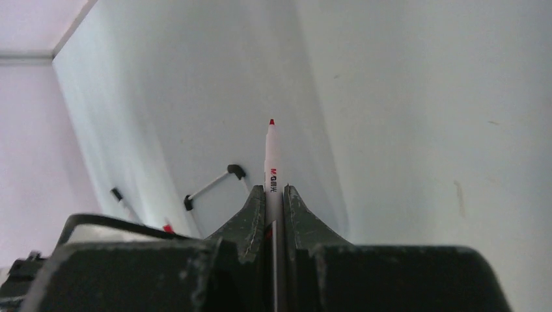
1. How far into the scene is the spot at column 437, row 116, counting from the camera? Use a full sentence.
In camera coordinates, the spot at column 437, row 116 has a depth of 18.0 cm.
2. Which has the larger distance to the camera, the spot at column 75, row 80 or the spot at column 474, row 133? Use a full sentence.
Depth comparison of the spot at column 75, row 80 and the spot at column 474, row 133: the farther is the spot at column 75, row 80.
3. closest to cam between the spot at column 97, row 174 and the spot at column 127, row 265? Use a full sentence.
Looking at the spot at column 97, row 174 and the spot at column 127, row 265, what sits nearer the lens is the spot at column 127, row 265.
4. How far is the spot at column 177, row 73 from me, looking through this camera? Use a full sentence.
The spot at column 177, row 73 is at a depth of 36.2 cm.
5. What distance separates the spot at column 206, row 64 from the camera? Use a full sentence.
The spot at column 206, row 64 sits 31.8 cm from the camera.
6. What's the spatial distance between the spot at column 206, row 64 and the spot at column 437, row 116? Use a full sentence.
A string stretched from the spot at column 206, row 64 to the spot at column 437, row 116 would measure 24.4 cm.
